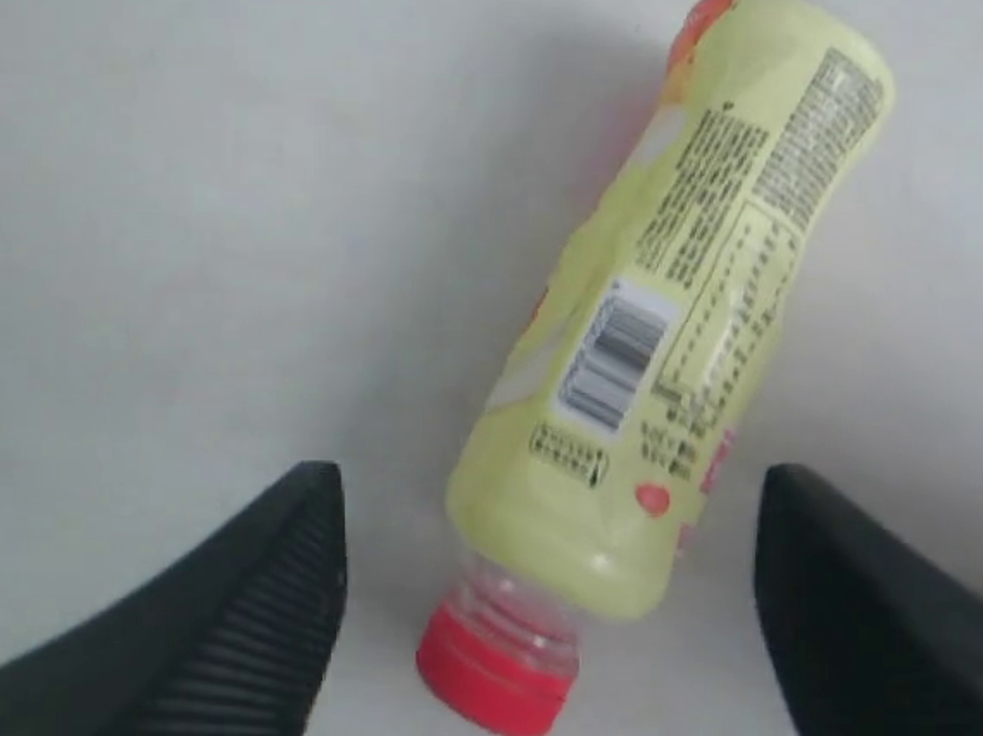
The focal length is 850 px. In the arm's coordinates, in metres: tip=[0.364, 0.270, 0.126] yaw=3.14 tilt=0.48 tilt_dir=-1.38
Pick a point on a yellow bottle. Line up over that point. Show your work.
Yellow bottle: pixel (599, 442)
Going straight down, the gripper lands at: (585, 469)
Offset right in the picture ≈ 0.004 m
Offset up in the picture ≈ 0.007 m
Picture right, in the arm's axes = (cos(yaw), sin(yaw)) = (cos(3.14), sin(3.14)) = (-1.000, 0.002)
Picture up, in the arm's axes = (-sin(yaw), cos(yaw)) = (-0.002, -1.000)
Move = offset right * picture right + offset up * picture up = 0.004 * (-1.000, 0.002) + 0.007 * (-0.002, -1.000) = (-0.004, -0.007) m
Target = tip + move = (0.364, 0.270) + (-0.004, -0.007) = (0.360, 0.263) m
Distance to move = sqrt((-0.004)^2 + (-0.007)^2) = 0.008 m
Lined up to begin with (within 0.02 m)? 0.008 < 0.02, so yes
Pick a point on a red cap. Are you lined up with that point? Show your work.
Red cap: pixel (514, 700)
Going straight down, the gripper lands at: (585, 469)
Offset right in the picture ≈ -0.017 m
Offset up in the picture ≈ -0.056 m
Picture right, in the arm's axes = (cos(yaw), sin(yaw)) = (cos(3.14), sin(3.14)) = (-1.000, 0.002)
Picture up, in the arm's axes = (-sin(yaw), cos(yaw)) = (-0.002, -1.000)
Move = offset right * picture right + offset up * picture up = -0.017 * (-1.000, 0.002) + (-0.056) * (-0.002, -1.000) = (0.017, 0.056) m
Target = tip + move = (0.364, 0.270) + (0.017, 0.056) = (0.381, 0.326) m
Distance to move = sqrt(0.017^2 + 0.056^2) = 0.059 m
Lined up (within 0.02 m)? 0.059 >= 0.02, so no
